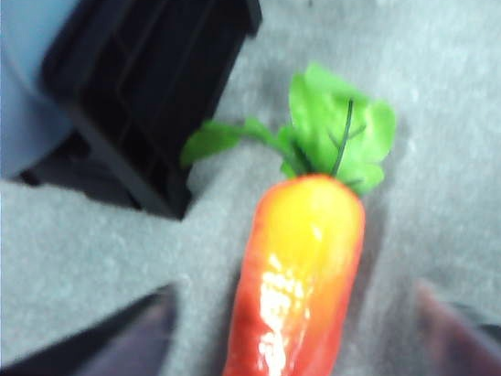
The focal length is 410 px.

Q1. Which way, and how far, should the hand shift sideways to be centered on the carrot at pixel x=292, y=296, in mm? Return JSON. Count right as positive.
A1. {"right_mm": -2}

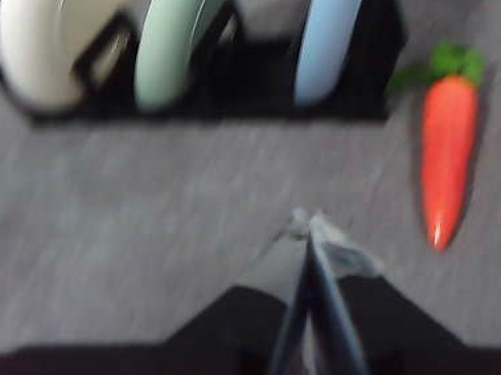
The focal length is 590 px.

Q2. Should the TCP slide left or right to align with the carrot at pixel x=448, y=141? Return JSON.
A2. {"value": "right"}

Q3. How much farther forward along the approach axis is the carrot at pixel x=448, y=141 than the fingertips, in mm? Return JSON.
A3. {"value_mm": 276}

